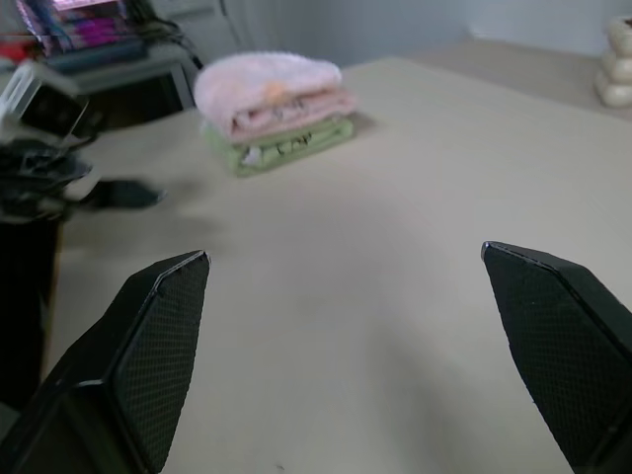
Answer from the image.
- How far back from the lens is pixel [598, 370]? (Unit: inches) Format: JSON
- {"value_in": 2.4}
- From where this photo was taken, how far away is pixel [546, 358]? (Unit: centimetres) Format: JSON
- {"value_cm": 7.4}
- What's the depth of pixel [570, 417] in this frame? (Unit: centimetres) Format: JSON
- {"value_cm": 6.8}
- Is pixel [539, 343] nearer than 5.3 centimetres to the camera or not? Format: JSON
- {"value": false}
